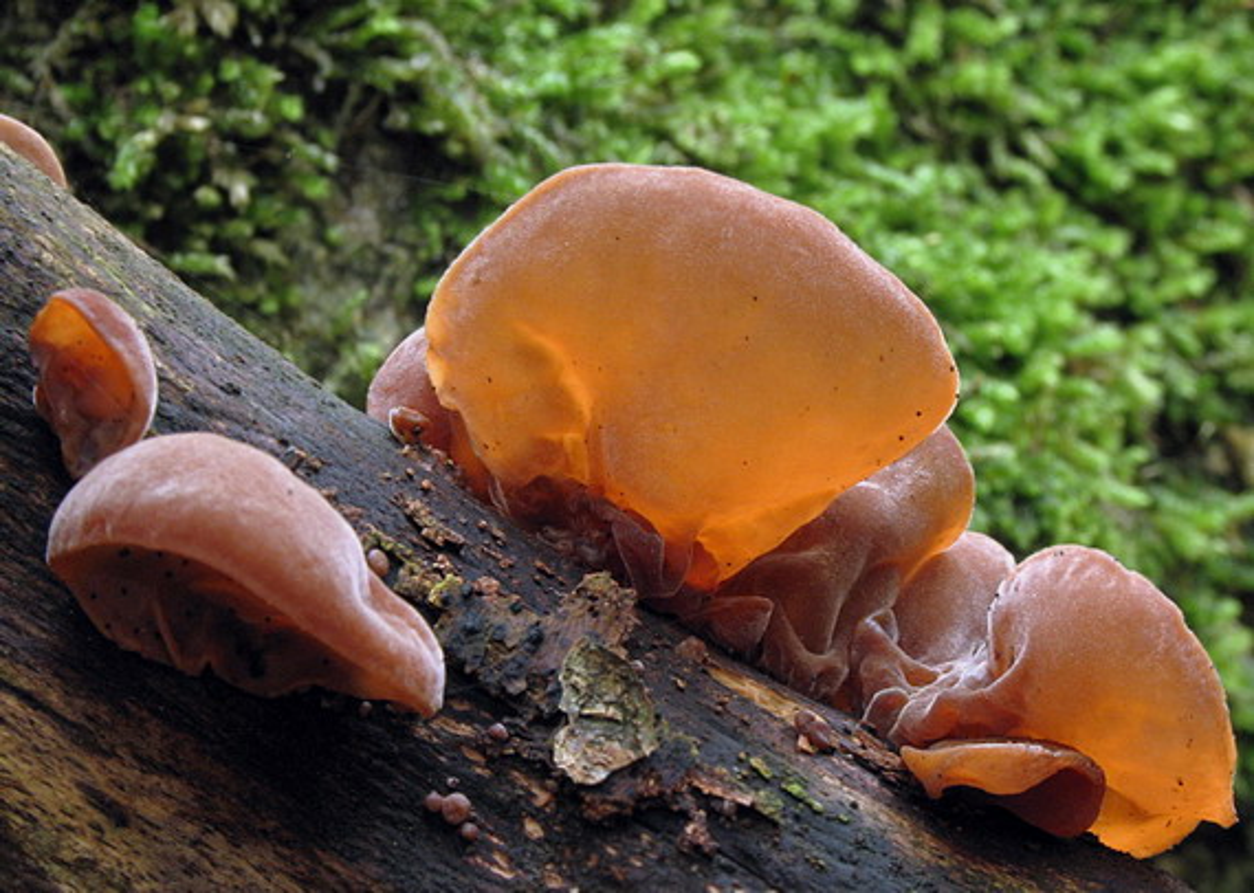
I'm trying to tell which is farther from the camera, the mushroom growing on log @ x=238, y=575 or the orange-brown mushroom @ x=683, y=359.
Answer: the orange-brown mushroom
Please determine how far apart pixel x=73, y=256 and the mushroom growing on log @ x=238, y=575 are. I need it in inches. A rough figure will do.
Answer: ~2 in
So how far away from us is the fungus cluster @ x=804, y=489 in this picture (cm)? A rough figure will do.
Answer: ~19 cm
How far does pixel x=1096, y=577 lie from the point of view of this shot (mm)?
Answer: ~179 mm
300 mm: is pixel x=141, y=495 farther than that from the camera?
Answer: no
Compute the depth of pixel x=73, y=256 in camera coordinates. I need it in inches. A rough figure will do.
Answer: ~7 in
